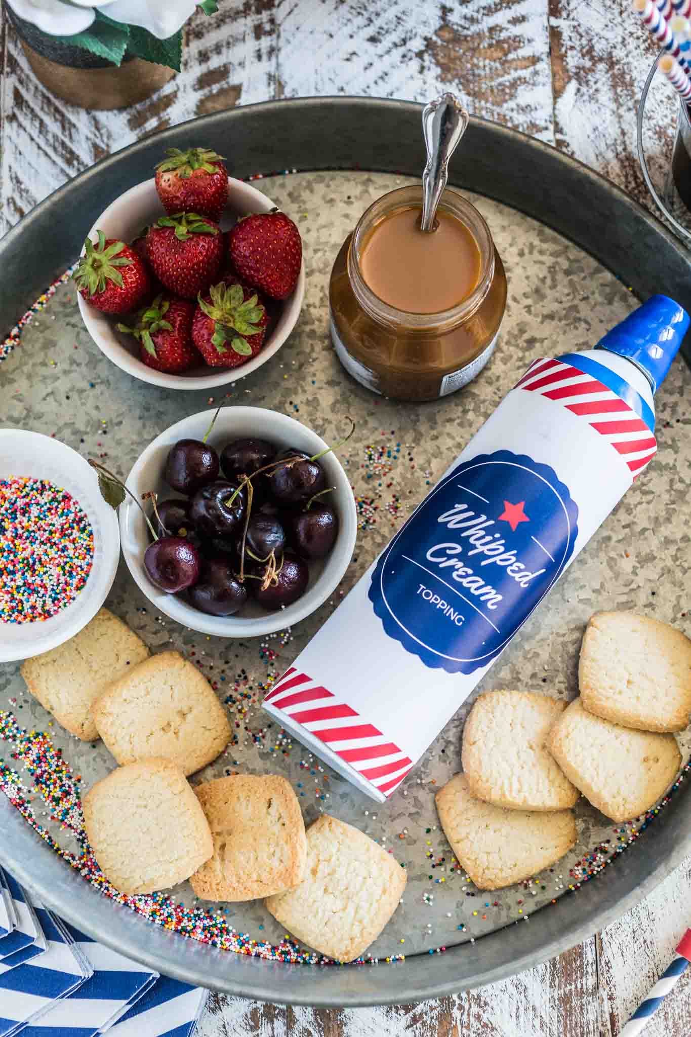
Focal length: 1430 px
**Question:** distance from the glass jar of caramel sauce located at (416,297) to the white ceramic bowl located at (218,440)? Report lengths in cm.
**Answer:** ~11.0 cm

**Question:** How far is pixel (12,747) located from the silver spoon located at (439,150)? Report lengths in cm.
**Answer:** ~31.8 cm

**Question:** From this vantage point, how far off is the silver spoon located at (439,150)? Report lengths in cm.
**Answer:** ~57.2 cm

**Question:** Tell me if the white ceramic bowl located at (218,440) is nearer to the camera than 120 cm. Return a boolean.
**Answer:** true

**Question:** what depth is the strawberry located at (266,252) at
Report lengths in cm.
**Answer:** ~61.6 cm

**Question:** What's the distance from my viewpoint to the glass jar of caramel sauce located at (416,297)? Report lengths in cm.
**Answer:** ~59.2 cm

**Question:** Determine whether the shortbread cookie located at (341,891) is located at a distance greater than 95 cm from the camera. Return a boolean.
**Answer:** false

